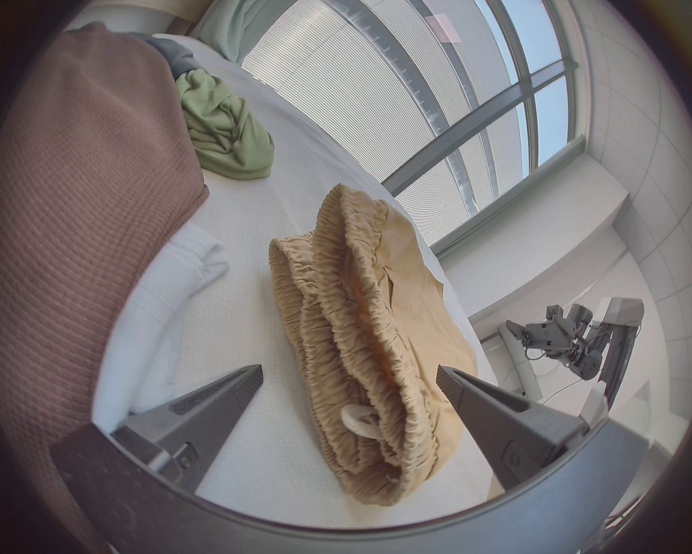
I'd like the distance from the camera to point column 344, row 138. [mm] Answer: 1025 millimeters
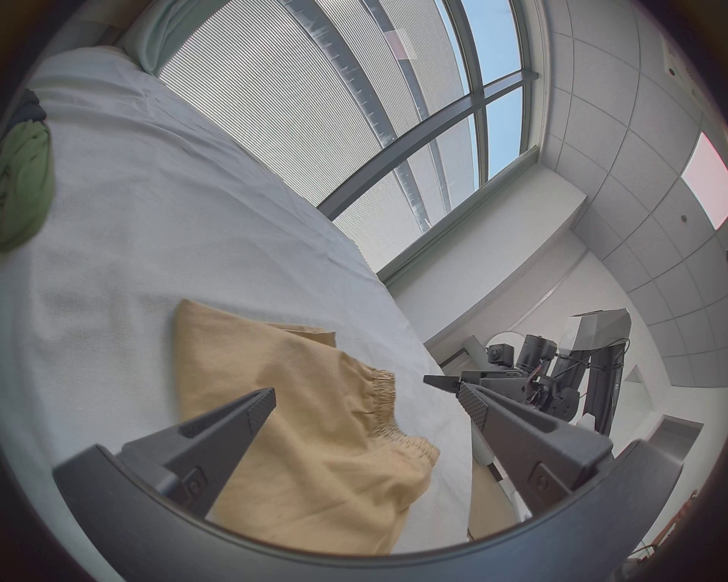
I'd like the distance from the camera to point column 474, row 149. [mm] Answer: 1513 millimeters
